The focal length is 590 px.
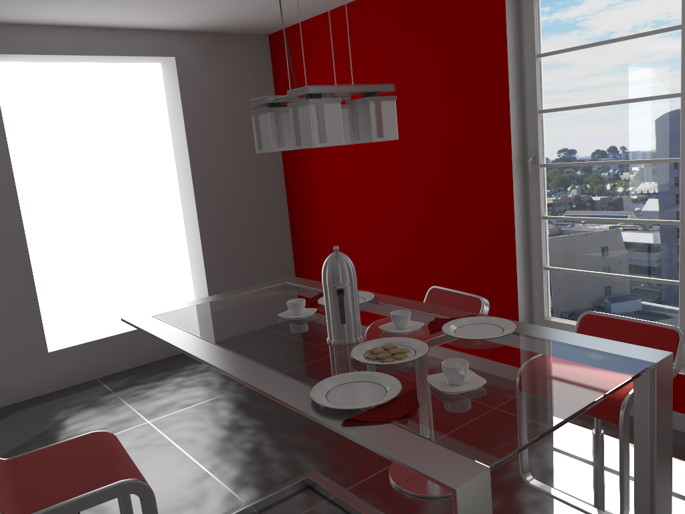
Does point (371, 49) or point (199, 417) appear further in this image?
point (371, 49)

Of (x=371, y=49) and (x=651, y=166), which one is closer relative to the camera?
(x=651, y=166)

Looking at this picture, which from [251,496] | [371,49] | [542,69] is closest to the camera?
[251,496]

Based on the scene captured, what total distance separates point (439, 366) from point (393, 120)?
0.70 meters

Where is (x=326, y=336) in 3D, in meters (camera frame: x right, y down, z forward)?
(-0.05, 0.25, 1.83)

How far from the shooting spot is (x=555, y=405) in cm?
124

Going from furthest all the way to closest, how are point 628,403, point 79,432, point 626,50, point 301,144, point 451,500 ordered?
point 79,432
point 626,50
point 451,500
point 628,403
point 301,144

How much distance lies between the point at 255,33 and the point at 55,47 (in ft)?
5.43

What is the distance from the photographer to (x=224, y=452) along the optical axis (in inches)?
127

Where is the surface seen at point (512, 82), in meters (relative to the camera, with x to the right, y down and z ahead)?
(0.98, -1.01, 3.44)

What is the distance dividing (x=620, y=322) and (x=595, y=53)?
5.37 feet

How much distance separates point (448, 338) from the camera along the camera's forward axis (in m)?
1.71

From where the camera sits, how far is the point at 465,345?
64.5 inches

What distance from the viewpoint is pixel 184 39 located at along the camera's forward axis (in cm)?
477

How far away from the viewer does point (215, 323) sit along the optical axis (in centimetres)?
210

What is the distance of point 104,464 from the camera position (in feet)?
5.60

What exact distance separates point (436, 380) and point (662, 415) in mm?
570

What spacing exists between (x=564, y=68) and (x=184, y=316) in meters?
2.45

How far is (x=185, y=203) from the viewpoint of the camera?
16.8 feet

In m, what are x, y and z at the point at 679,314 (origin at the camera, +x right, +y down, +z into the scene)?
(1.72, 0.29, 3.02)

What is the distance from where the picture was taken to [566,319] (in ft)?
11.7

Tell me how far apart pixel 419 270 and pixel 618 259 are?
1.42 metres

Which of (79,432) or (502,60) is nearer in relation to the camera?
(502,60)
